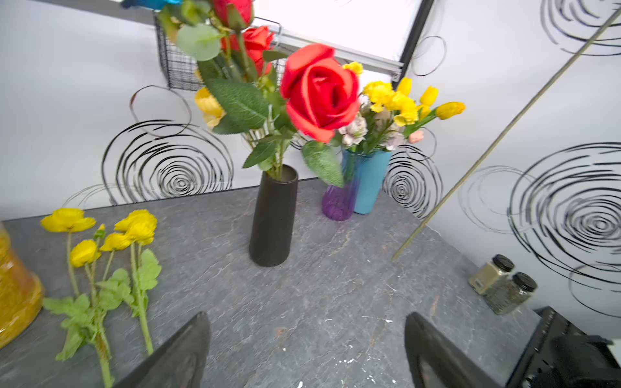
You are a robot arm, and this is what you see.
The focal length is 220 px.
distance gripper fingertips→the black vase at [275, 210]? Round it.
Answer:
approx 33 centimetres
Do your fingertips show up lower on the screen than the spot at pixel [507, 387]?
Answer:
no
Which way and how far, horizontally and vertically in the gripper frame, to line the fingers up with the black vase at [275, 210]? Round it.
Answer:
6 centimetres left, 13 centimetres down
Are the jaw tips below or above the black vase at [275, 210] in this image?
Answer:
below
